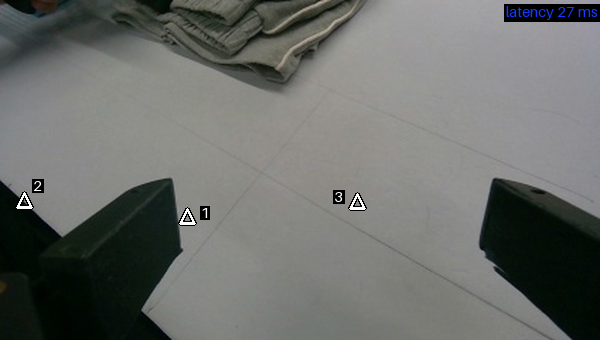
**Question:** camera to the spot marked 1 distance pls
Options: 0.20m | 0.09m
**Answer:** 0.20m

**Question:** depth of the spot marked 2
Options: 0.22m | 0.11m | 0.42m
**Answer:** 0.22m

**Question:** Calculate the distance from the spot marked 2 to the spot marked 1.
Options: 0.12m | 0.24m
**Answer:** 0.12m

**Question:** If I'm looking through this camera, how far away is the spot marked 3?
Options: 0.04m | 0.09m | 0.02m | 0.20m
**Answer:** 0.20m

